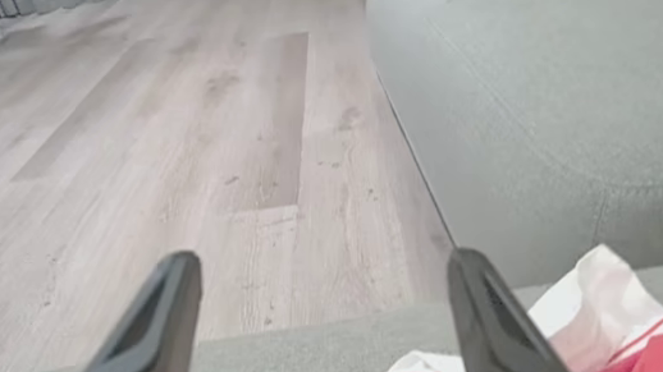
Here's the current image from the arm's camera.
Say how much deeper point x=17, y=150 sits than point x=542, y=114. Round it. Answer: 43 in.
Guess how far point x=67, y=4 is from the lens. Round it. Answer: 136 in.
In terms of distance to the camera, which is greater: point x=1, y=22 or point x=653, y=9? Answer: Point x=1, y=22.
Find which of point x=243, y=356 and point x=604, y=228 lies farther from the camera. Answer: Point x=604, y=228.
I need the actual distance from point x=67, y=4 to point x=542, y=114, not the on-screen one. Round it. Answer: 136 in.
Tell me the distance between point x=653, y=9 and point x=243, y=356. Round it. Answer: 25 in.
